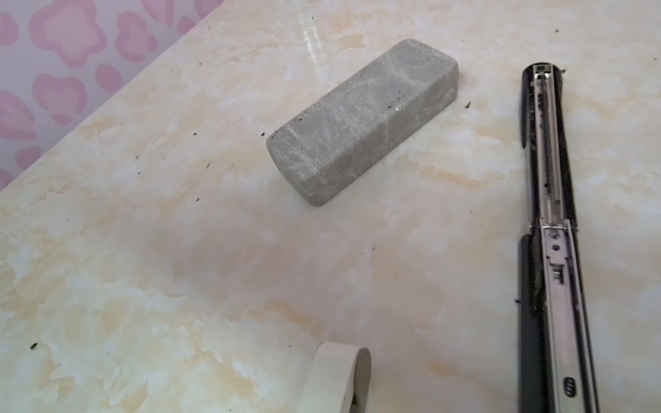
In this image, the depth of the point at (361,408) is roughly 21.3 cm.
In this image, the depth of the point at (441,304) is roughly 24.1 cm.
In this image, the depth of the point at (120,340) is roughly 29.5 cm.
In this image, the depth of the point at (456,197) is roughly 28.4 cm.
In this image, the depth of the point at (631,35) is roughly 32.8 cm.
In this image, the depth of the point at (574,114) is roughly 29.7 cm.
